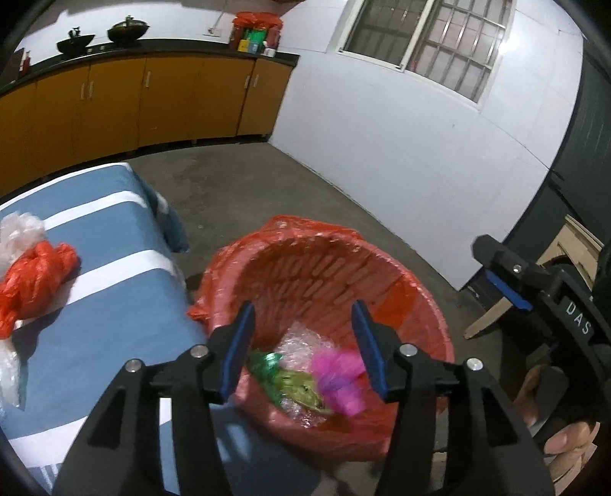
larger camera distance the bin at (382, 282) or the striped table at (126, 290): bin
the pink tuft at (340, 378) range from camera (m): 0.336
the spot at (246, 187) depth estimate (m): 1.326
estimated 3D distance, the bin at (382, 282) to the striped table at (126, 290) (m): 0.330
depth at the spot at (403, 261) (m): 1.266
